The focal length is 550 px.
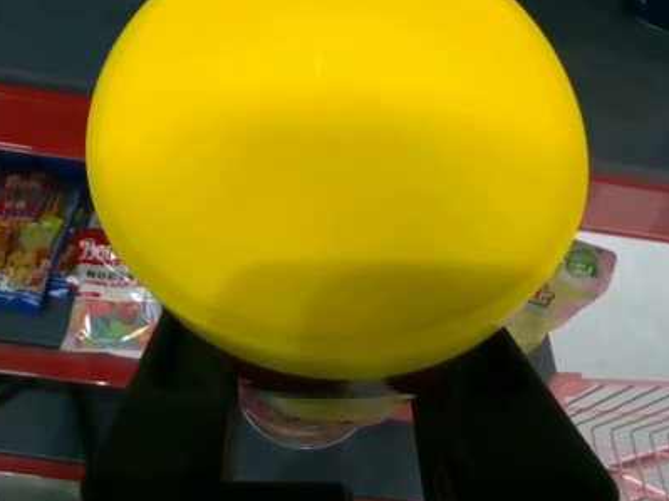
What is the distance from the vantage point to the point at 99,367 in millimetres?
655

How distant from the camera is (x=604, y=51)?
0.475 metres

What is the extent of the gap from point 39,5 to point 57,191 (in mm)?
404

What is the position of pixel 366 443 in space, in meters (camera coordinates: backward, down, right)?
(-1.025, 0.353, 0.056)

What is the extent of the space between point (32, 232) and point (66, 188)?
3.12 inches

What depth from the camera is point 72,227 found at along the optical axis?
27.71 inches

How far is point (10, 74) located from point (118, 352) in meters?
0.407

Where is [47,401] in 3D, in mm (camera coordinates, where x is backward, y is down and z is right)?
(-967, 279, -526)

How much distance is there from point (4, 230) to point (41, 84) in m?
0.438

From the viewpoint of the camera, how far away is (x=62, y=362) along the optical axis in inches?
25.47

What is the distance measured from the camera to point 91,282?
0.664 meters

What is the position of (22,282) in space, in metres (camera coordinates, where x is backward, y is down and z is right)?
(-0.646, 0.040, -0.385)

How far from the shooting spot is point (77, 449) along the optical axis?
3.082 feet

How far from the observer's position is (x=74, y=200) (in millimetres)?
724

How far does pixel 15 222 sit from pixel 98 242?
0.378 ft

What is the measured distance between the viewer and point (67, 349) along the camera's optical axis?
64.0cm

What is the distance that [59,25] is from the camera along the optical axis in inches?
14.11
